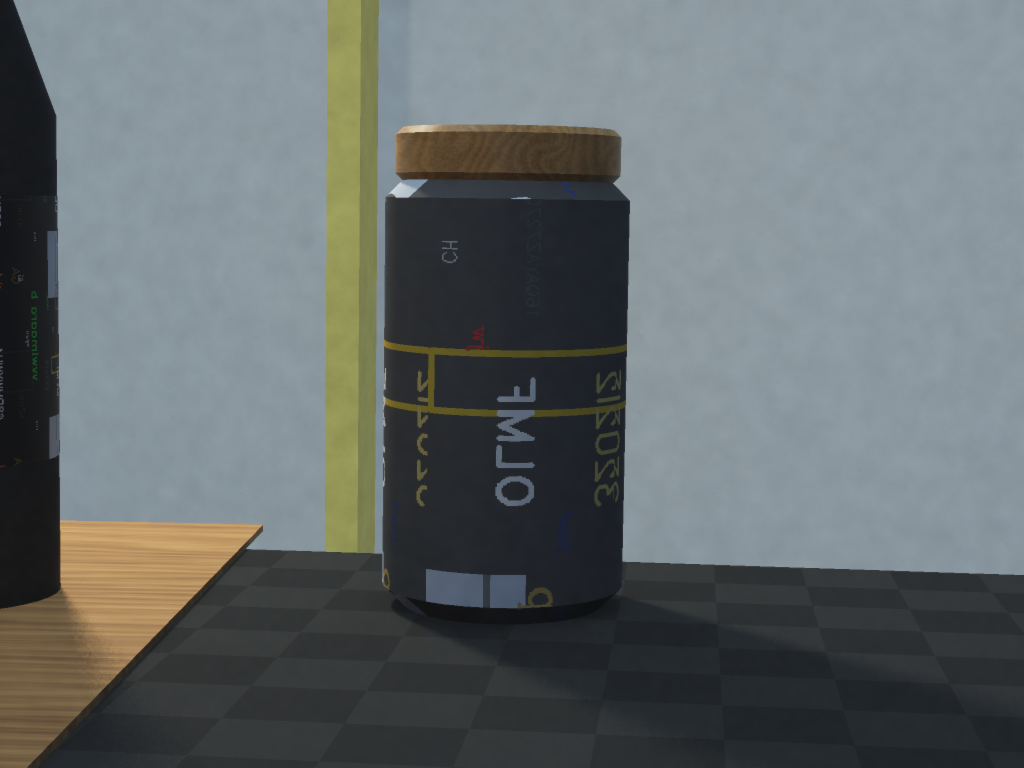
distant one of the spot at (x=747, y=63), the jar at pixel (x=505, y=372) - The spot at (x=747, y=63).
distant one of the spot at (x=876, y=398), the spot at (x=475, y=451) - The spot at (x=876, y=398).
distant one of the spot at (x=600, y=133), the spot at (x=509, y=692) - The spot at (x=600, y=133).
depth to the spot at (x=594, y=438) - 20 inches.
